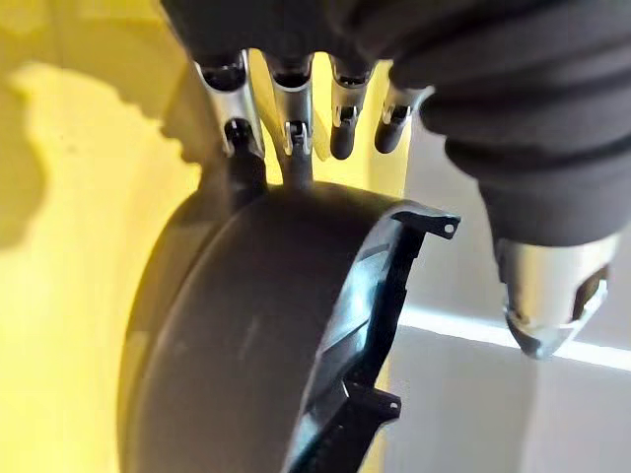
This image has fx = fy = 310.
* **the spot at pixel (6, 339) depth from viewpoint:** 7.5 cm.
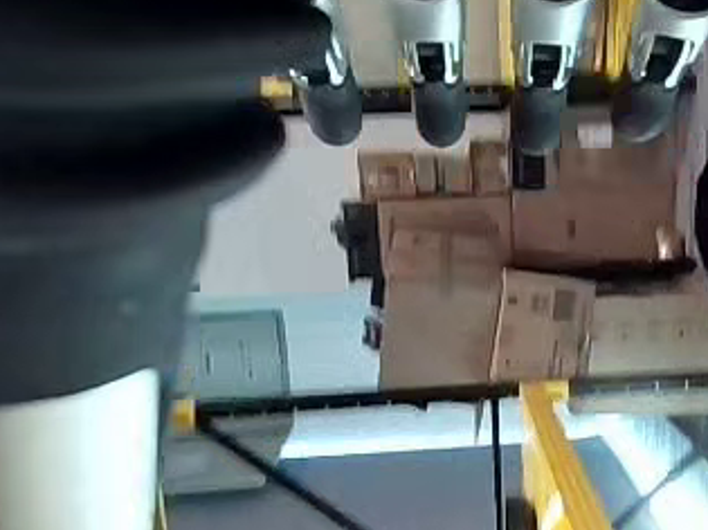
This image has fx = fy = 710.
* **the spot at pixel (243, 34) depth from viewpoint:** 6.3 cm.
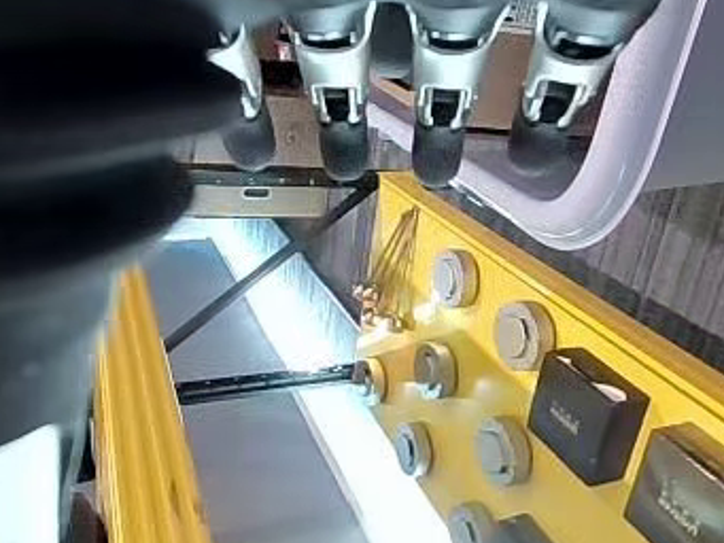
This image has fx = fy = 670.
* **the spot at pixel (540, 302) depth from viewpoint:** 71.9 cm.
